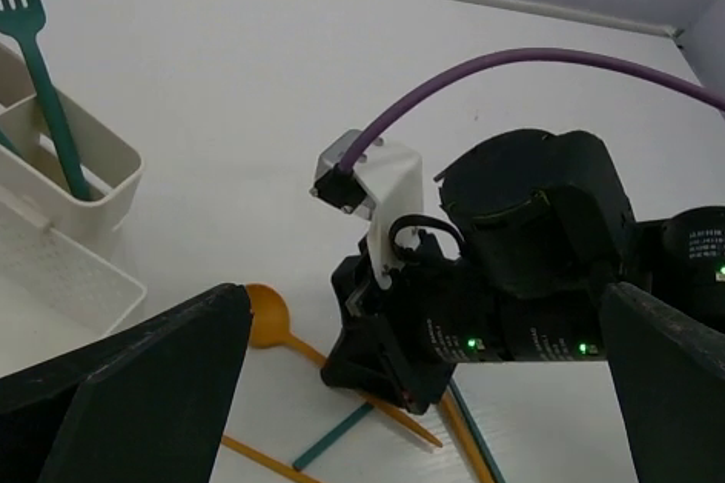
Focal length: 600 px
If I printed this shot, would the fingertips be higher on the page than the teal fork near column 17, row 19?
no
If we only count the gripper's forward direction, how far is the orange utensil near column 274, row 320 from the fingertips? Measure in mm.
127
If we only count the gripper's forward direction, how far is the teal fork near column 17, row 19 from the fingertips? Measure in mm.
166
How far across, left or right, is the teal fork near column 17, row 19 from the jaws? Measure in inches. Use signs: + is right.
-7.5
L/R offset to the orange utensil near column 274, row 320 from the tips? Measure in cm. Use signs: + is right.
-11.1
